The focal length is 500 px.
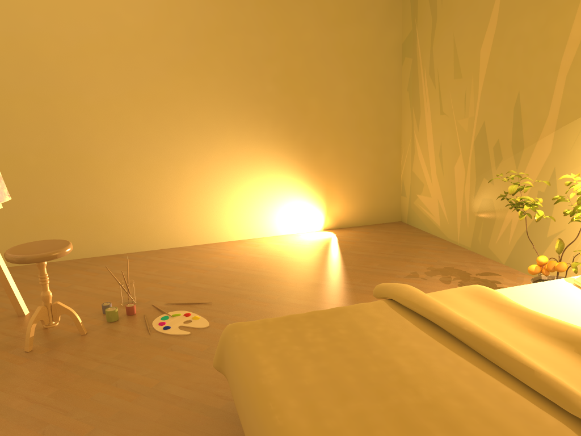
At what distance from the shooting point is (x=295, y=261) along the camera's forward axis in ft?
13.7

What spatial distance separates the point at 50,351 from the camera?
9.12 ft

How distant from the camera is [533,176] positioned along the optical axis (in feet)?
11.4

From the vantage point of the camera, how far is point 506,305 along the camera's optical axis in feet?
6.61

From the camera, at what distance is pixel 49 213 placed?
14.3ft

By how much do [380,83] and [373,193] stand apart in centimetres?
110

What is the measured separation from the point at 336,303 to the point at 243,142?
6.77ft

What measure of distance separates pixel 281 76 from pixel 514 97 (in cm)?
207

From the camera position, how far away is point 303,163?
4930 millimetres

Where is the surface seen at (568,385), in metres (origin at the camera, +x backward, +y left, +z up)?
(-1.40, -0.77, -0.47)

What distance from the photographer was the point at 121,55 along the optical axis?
14.0ft

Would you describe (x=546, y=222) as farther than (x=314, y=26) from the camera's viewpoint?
No

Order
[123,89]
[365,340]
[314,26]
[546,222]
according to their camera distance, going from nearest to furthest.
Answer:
[365,340]
[546,222]
[123,89]
[314,26]

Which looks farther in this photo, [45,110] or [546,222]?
[45,110]

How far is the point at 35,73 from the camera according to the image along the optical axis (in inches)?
162

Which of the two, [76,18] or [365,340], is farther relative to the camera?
[76,18]

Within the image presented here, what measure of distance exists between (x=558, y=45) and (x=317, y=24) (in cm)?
222

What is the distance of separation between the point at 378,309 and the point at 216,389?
2.80 ft

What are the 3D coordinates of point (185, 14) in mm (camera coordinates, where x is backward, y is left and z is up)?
(-4348, 909, 1758)

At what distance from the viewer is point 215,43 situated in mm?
4469

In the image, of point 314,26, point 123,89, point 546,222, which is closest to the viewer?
point 546,222

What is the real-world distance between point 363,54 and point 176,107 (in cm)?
186

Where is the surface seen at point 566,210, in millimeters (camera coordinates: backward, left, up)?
(-2682, -1471, 41)
